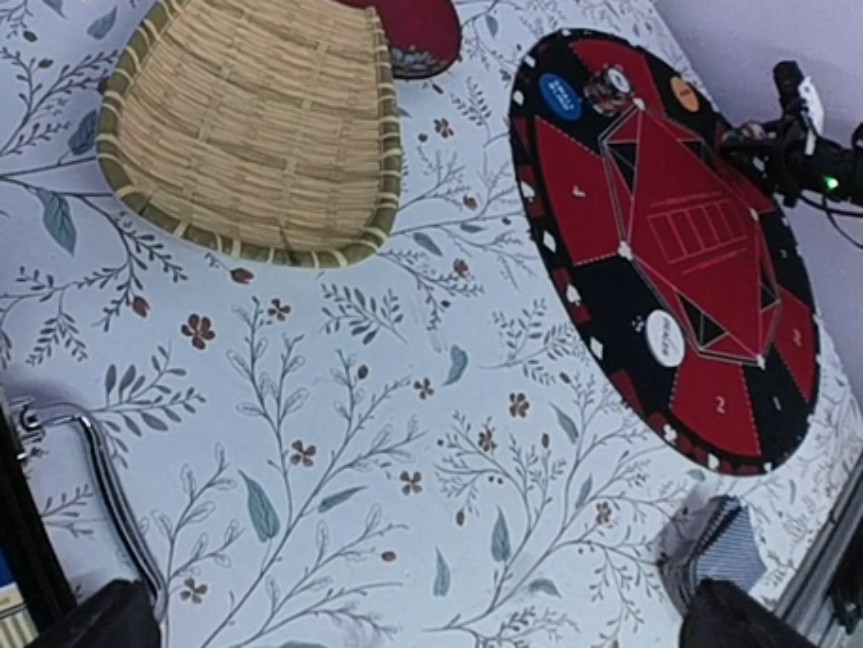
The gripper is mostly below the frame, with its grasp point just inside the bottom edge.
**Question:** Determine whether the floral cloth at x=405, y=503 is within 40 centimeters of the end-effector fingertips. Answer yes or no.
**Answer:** Yes.

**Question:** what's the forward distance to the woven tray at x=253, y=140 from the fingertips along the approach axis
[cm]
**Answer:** Approx. 29.3 centimeters.

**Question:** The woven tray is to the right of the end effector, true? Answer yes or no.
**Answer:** No.

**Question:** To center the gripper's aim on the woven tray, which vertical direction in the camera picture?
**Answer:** Up.

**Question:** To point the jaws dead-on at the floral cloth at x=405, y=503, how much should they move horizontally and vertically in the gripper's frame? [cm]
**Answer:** Left: 0.8 centimeters, then down: 15.1 centimeters.

